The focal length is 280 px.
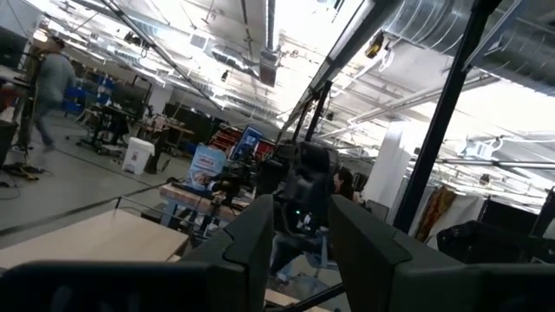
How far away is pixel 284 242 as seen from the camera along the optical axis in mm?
543

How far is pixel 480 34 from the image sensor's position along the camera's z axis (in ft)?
2.560

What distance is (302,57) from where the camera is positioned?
4073 mm

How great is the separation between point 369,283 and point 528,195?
5901 mm

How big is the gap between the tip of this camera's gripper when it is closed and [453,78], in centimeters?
84.4

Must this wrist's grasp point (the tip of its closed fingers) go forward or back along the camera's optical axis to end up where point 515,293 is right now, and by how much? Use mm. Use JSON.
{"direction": "back", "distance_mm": 73}

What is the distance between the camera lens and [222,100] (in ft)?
17.784

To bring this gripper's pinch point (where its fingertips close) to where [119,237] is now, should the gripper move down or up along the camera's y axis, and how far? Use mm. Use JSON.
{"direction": "down", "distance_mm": 143}

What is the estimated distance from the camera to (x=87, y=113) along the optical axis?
5203 mm

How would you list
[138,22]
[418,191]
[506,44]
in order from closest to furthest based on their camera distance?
[418,191] → [506,44] → [138,22]

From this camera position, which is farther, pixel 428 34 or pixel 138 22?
pixel 138 22

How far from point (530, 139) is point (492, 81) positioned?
1728mm

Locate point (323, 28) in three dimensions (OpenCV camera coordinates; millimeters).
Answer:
(531, -1553, 3333)

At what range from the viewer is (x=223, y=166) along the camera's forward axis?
1898 mm

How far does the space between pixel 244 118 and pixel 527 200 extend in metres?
4.970

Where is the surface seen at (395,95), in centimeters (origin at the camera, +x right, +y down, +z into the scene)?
(175.6, -95.2, 424.7)

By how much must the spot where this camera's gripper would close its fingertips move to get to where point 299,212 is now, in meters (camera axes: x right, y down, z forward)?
(0.028, 0.083, 0.422)

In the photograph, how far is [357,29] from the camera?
2065 millimetres

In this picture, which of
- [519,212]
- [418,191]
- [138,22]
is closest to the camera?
[418,191]

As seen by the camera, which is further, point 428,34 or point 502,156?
point 502,156

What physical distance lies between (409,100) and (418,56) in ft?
2.663

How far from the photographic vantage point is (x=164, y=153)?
5268 mm

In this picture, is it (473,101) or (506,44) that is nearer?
(506,44)

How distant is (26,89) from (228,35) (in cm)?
287.7

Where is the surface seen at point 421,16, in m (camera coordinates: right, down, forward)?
(1.084, -1.090, 2.127)

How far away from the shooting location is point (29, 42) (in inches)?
136.64

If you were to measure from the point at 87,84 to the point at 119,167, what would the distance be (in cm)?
180.7
